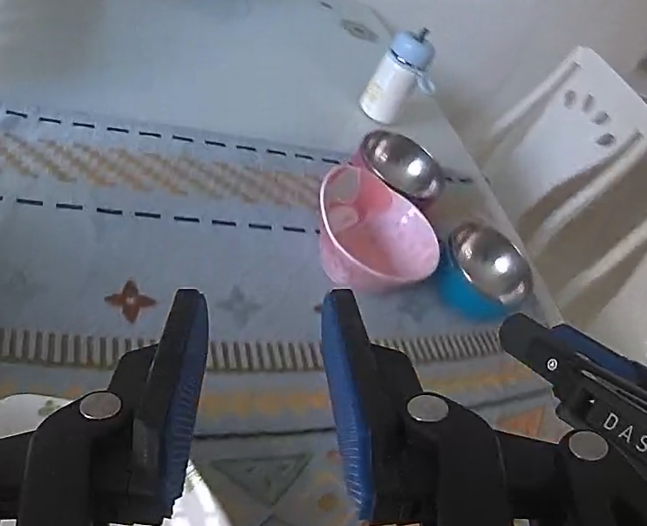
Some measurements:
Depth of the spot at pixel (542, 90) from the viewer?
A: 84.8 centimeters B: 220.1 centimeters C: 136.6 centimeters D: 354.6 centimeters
C
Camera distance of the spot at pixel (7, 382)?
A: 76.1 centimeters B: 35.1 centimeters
B
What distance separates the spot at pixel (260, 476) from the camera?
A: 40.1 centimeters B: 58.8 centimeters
A
